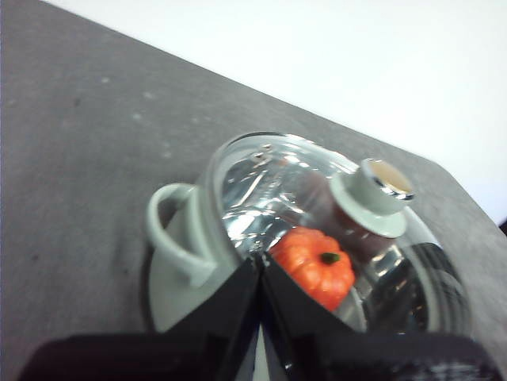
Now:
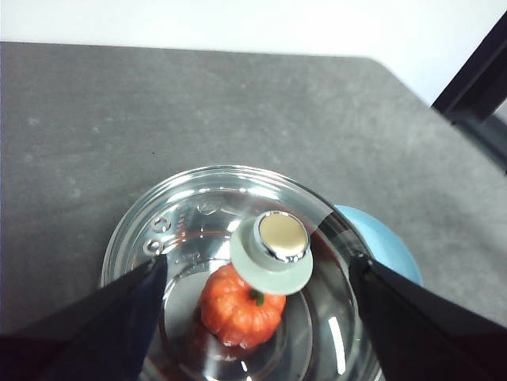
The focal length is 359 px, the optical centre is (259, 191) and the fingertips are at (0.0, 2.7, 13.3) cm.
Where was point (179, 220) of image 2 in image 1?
[268, 181]
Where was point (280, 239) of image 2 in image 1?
[387, 178]
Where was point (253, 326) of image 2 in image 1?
[320, 285]
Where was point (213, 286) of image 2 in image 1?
[287, 238]
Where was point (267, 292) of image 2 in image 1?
[360, 227]
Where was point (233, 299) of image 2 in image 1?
[306, 251]
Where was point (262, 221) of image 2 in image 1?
[371, 162]
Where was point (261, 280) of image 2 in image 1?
[358, 214]
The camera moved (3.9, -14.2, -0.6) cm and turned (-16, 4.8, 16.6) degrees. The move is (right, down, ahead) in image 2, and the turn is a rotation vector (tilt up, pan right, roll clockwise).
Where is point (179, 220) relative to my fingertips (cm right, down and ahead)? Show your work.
Match in image 1: (268, 181)
Lens distortion: small
Corrected for the turn = (268, 181) rotated by (16, -4.8, -16.6) degrees = (219, 81)
Disparity in y = 81 − 220 = -139 px
Pixels from centre = 81 − 191 = -110 px
Depth = (focal length × move down − pixels from centre × move ahead) / disparity = (359 × (-14.2) − (-110) × (-0.6)) / (-139) = (-5097.8 − 66) / (-139) = -5163.8 / (-139) = 37.1 cm
Right of the camera = (x − centre x) × depth / focal length = (179 − 259) × 37.1 / 359 = -8.3 cm
Down from the camera = (y − centre y) × depth / focal length = (220 − 191) × 37.1 / 359 = 3.0 cm
From the fingertips = (right, down, depth) − fingertips = (-8.3, 3.0, 37.1) − (0.0, 2.7, 13.3) = (-8.3, 0.3, 23.8) cm
If I closed now, would that point be between the fingertips? no
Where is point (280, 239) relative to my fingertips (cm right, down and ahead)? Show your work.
Match in image 1: (387, 178)
Lens distortion: small
Corrected for the turn = (387, 178) rotated by (16, -4.8, -16.6) degrees = (337, 43)
Disparity in y = 43 − 239 = -196 px
Pixels from centre = 43 − 191 = -148 px
Depth = (focal length × move down − pixels from centre × move ahead) / disparity = (359 × (-14.2) − (-148) × (-0.6)) / (-196) = (-5097.8 − 88.8) / (-196) = -5186.6 / (-196) = 26.5 cm
Right of the camera = (x − centre x) × depth / focal length = (280 − 259) × 26.5 / 359 = 1.6 cm
Down from the camera = (y − centre y) × depth / focal length = (239 − 191) × 26.5 / 359 = 3.5 cm
From the fingertips = (right, down, depth) − fingertips = (1.6, 3.5, 26.5) − (0.0, 2.7, 13.3) = (1.6, 0.8, 13.2) cm
If I closed now, would that point be between the fingertips? no
